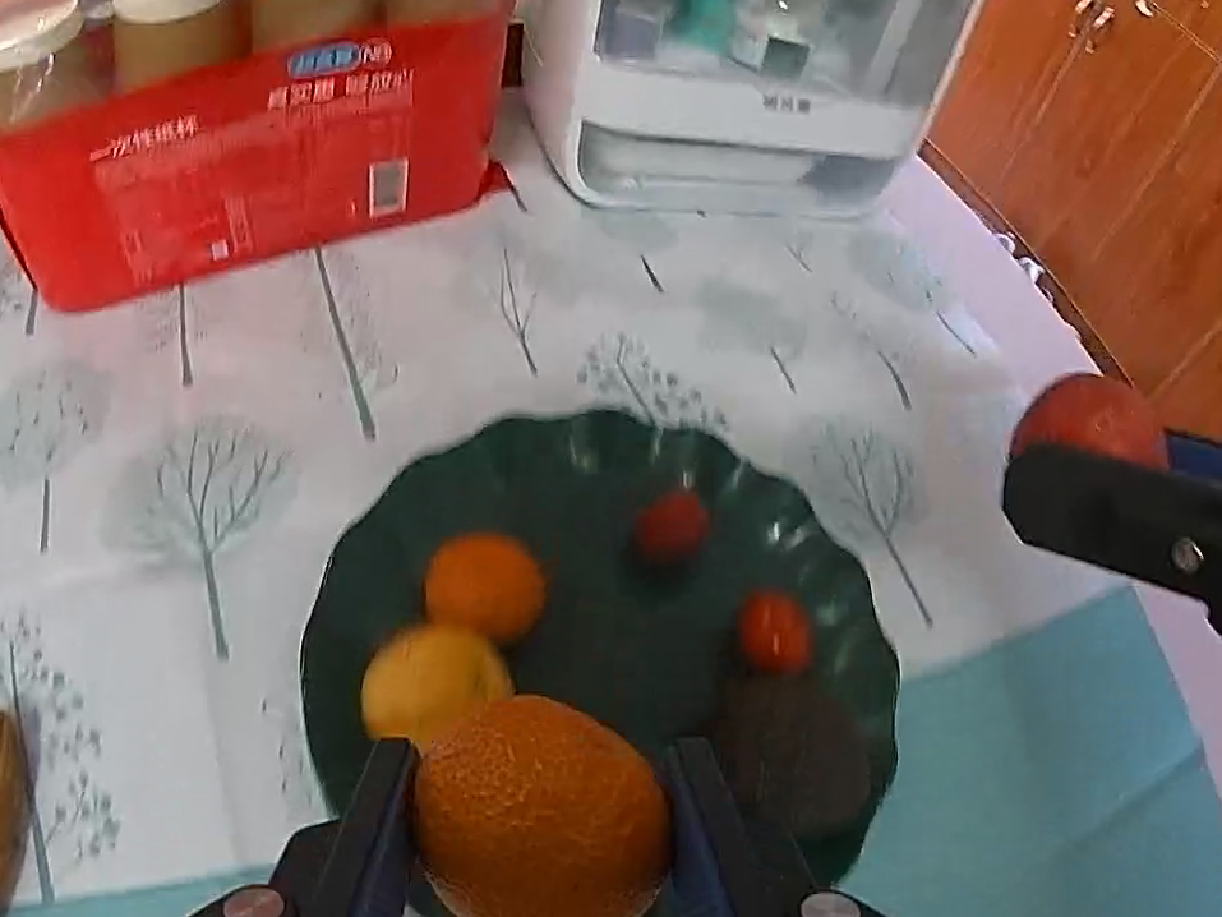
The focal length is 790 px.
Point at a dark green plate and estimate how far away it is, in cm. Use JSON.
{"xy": [828, 581], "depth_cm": 33.0}
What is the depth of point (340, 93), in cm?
33.0
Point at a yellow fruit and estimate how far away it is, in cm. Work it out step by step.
Location: (434, 680)
Opposite edges: (360, 717), (491, 643)
Span in pixels = √((491 - 360)² + (717 - 643)²) = 150 px
Actual span ≈ 5.3 cm
Distance from the camera = focal length · actual span / span in pixels = 790 · 5.3 / 150 = 27.9 cm
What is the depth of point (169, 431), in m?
0.360
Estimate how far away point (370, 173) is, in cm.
38.8
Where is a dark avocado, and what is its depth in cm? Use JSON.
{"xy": [793, 756], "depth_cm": 25.9}
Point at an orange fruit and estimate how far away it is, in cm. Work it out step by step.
Location: (485, 584)
Opposite edges: (428, 566), (545, 604)
Span in pixels = √((545 - 428)² + (604 - 566)²) = 123 px
Actual span ≈ 4.7 cm
Distance from the camera = focal length · actual span / span in pixels = 790 · 4.7 / 123 = 30.2 cm
